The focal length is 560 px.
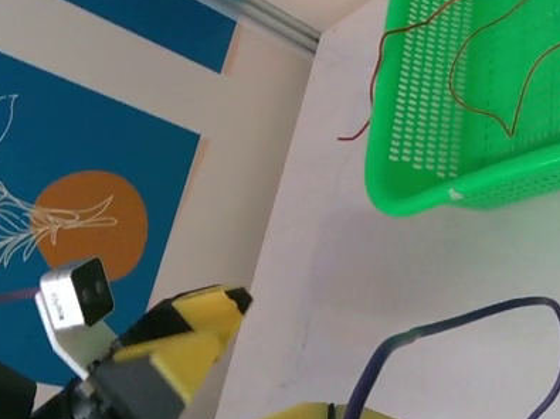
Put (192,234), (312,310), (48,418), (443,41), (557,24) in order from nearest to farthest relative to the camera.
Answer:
(48,418)
(557,24)
(443,41)
(312,310)
(192,234)

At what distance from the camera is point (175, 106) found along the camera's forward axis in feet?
2.89

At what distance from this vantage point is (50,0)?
816mm

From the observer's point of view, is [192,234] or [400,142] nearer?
[400,142]

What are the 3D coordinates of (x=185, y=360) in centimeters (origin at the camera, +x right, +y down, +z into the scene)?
(-5.5, 8.8, 32.8)

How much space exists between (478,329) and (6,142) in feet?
2.14

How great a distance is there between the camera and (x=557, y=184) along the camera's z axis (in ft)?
1.24

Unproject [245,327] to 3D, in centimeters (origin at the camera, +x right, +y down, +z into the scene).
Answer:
(-4.9, 17.4, 82.0)

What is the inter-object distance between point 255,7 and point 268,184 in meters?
0.29

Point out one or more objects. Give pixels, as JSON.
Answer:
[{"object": "purple cable", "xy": [542, 303]}]

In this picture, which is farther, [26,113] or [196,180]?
[196,180]

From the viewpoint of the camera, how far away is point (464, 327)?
444 millimetres

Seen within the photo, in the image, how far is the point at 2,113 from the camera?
77.5 centimetres

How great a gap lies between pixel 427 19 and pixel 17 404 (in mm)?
473

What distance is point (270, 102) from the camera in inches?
37.70

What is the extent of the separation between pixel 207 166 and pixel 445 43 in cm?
46.6

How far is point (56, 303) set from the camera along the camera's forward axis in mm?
372

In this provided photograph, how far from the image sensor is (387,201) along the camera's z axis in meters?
0.44
